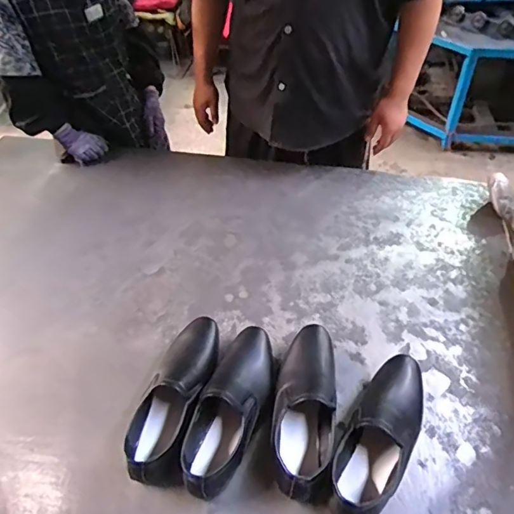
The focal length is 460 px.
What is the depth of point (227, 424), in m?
0.717
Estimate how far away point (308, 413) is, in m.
0.719
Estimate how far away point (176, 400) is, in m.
0.728
